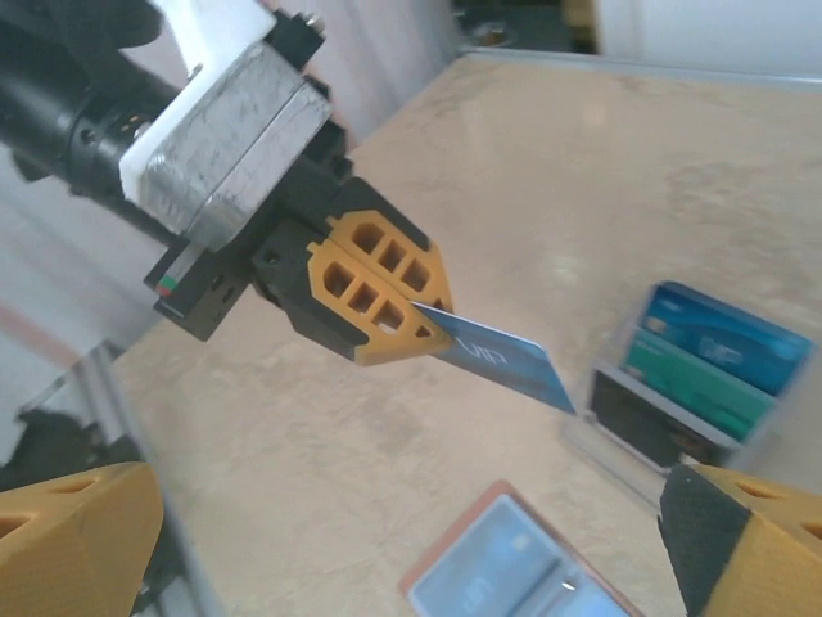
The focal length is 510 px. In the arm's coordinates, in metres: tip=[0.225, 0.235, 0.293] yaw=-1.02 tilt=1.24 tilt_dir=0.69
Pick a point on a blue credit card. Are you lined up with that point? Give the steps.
Blue credit card: pixel (763, 354)
Spot straight below the gripper: below the image
Gap right in the image: about 0.138 m
Gap up in the image: about 0.143 m
Image right, in the arm's axes = (cos(yaw), sin(yaw)) = (cos(-1.02), sin(-1.02)) = (0.523, -0.852)
Image up, in the arm's axes = (-sin(yaw), cos(yaw)) = (0.852, 0.523)
Move = gap right * image right + gap up * image up = 0.138 * (0.523, -0.852) + 0.143 * (0.852, 0.523) = (0.194, -0.043) m
New position = tip + move = (0.225, 0.235) + (0.194, -0.043) = (0.419, 0.192) m
Distance to move = sqrt(0.194^2 + (-0.043)^2) = 0.199 m
Lined up (within 0.02 m)? 0.199 >= 0.02, so no
